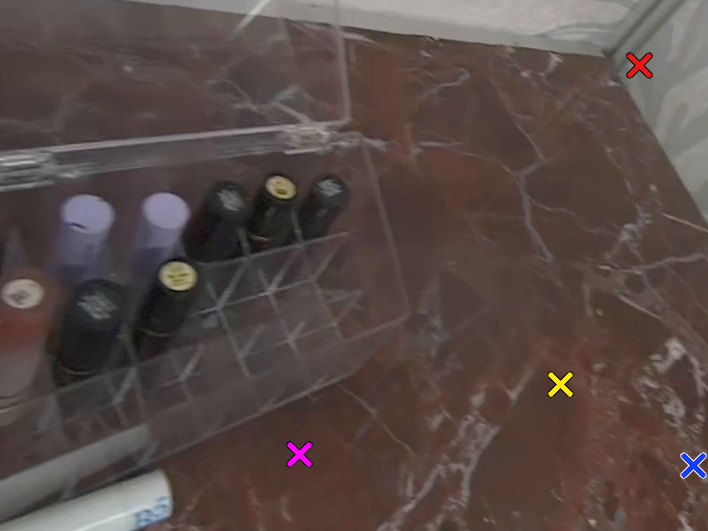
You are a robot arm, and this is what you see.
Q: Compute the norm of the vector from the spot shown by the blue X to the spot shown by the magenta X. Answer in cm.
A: 31.4 cm
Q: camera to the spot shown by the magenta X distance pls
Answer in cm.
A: 36.5 cm
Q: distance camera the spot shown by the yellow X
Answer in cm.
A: 45.9 cm
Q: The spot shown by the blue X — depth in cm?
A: 47.5 cm
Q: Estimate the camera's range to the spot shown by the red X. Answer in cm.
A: 77.3 cm
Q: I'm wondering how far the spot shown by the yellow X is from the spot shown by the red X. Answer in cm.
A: 50.3 cm
